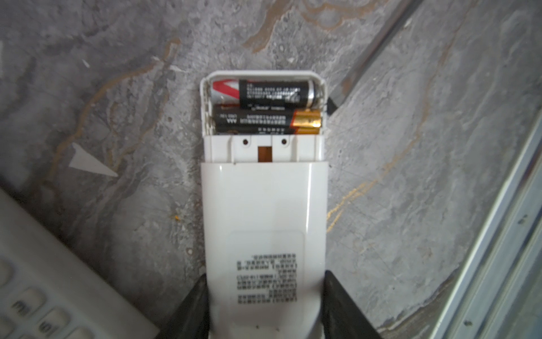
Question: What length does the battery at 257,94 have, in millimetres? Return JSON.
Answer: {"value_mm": 46}

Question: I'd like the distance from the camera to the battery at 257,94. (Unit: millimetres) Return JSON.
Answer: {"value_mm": 78}

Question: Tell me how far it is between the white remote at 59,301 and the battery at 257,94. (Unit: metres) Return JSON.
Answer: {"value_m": 0.102}

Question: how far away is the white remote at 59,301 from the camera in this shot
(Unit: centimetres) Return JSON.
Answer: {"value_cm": 6.8}

